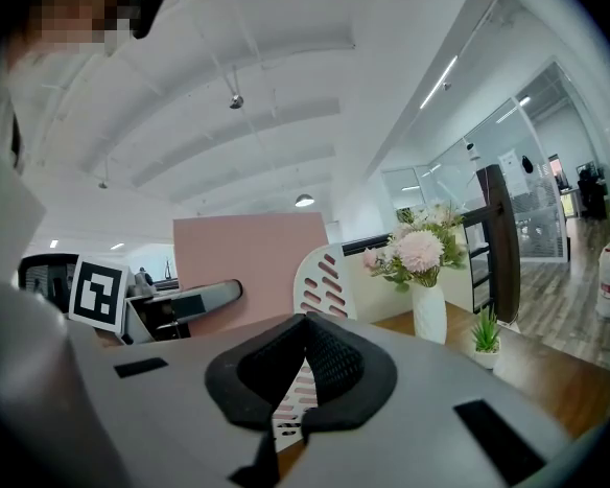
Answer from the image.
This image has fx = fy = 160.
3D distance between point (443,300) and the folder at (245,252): 0.384 m
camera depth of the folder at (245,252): 0.197 m
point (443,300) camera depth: 0.257 m
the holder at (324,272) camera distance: 0.240 m
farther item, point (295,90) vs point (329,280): Point (295,90)
